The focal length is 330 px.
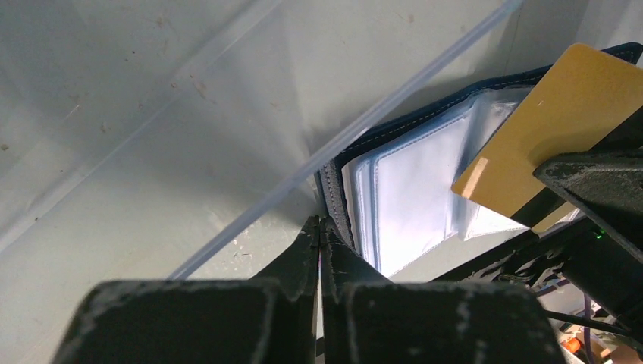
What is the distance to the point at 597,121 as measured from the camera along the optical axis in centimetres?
13.1

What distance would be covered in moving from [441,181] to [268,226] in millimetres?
89

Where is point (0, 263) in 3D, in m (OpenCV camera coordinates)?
(-0.099, 0.025, 0.100)

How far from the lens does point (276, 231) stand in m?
0.144

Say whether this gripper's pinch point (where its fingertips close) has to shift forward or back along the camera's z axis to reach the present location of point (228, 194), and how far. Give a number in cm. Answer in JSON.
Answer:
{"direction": "back", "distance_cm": 2.8}

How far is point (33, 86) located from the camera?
0.078 meters

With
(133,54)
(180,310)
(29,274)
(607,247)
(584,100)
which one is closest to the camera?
(180,310)

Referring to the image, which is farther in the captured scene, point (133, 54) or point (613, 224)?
point (613, 224)

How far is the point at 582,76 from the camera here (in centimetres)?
12.2

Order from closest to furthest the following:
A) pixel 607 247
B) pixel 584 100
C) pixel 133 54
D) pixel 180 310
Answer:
pixel 180 310 → pixel 133 54 → pixel 584 100 → pixel 607 247

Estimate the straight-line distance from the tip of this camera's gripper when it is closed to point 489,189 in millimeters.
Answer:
85

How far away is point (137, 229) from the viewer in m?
0.113

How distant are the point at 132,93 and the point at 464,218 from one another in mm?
176

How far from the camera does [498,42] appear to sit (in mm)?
137

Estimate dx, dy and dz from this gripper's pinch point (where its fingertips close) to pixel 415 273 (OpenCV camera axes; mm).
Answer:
(66, 45, 81)

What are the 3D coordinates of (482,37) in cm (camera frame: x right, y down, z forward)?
(6.4, -5.9, 13.1)

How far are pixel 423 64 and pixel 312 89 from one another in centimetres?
4.7

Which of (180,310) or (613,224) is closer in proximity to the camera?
(180,310)

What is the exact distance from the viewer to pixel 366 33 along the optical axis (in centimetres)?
10.8

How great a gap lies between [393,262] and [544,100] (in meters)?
0.111

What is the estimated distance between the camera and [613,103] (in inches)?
4.94

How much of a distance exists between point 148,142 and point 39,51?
3.2 cm

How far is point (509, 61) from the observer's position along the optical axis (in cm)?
14.5

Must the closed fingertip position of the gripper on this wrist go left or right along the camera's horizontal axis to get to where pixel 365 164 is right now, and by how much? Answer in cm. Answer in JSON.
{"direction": "right", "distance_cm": 1.8}

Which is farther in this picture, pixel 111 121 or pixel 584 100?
pixel 584 100

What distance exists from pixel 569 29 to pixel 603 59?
0.150 feet

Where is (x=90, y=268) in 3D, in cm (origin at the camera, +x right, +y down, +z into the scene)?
(-8.2, 3.0, 11.4)
